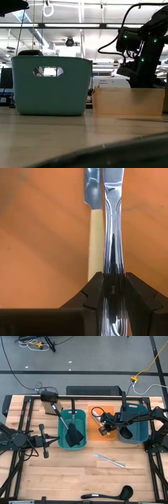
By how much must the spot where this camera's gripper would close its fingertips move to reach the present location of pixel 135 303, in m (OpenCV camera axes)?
(0.003, 0.008, -0.031)

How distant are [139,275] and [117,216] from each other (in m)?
0.054

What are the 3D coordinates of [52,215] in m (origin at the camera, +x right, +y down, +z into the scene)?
(-0.029, -0.034, 0.145)

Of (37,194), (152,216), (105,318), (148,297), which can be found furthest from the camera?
(37,194)

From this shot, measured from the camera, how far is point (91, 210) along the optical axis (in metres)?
0.129

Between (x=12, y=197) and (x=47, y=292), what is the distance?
0.097m

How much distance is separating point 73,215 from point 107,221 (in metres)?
0.042

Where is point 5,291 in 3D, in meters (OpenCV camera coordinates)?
(-0.075, 0.038, 0.154)

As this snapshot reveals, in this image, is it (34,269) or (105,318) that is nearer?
(105,318)

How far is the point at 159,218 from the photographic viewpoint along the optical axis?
4.95 inches

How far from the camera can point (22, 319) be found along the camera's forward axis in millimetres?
37

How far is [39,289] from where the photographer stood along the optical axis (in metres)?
0.147

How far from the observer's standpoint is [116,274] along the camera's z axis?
0.107 metres

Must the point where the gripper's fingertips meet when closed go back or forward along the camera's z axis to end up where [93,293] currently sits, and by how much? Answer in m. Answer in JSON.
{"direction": "back", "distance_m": 0.035}

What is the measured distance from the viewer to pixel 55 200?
0.145 metres

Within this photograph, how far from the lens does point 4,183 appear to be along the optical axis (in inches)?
6.11

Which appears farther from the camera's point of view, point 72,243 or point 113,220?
point 72,243

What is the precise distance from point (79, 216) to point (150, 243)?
0.068 m

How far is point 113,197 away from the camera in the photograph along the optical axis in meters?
0.113

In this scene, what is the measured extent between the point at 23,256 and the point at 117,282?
94 millimetres

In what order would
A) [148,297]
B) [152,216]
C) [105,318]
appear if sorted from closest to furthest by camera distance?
[148,297] → [105,318] → [152,216]

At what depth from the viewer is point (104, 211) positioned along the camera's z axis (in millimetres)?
126

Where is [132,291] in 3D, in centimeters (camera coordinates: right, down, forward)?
(2.7, 2.2, 8.0)

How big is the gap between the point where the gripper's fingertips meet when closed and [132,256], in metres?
0.033

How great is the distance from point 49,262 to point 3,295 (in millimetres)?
56

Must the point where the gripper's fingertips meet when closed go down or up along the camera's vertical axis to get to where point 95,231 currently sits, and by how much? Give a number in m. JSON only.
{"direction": "up", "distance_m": 0.037}
